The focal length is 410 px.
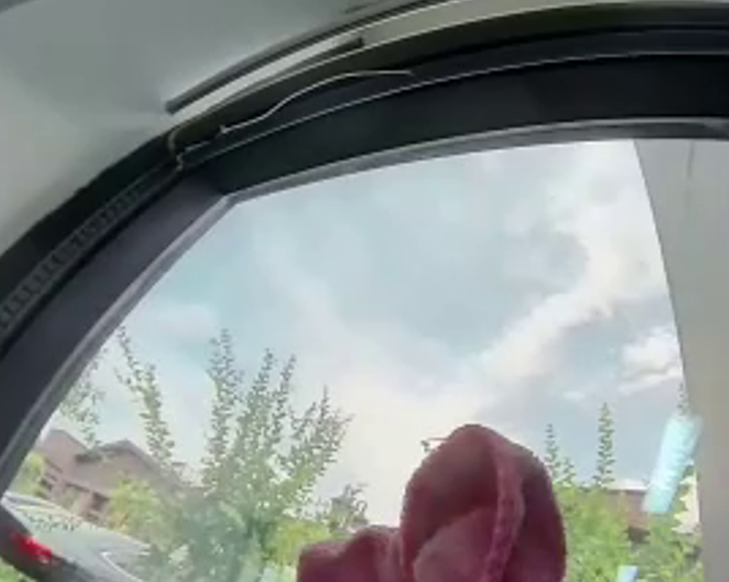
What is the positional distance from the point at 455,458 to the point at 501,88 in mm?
383

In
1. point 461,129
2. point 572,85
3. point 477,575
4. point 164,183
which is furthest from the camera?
point 164,183

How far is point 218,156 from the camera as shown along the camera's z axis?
548mm

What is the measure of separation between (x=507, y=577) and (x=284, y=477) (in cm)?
308.5

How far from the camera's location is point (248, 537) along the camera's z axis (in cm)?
268.8

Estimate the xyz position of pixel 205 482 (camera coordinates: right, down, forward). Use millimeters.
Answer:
(-1231, 1320, 2842)

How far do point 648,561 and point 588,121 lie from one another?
2.036 meters

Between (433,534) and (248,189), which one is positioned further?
(248,189)

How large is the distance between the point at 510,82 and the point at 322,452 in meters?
2.844

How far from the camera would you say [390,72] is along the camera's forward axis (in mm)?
392

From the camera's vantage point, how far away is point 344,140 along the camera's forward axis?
1.617 feet

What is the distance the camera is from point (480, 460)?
87 millimetres

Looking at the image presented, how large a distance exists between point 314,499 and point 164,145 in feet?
8.774

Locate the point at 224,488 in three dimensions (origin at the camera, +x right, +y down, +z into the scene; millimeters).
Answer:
(-1094, 1370, 2843)

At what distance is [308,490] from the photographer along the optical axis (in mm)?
2742

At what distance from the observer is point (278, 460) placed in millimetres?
2883

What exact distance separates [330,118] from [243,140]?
0.107m

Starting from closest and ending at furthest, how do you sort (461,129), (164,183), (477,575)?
(477,575) → (461,129) → (164,183)

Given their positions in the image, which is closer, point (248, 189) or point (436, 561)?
point (436, 561)

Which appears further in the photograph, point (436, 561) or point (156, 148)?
point (156, 148)

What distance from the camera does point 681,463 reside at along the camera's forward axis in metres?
1.516

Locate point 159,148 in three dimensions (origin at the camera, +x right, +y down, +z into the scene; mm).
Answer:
(-283, -202, 584)

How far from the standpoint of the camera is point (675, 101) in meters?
0.318
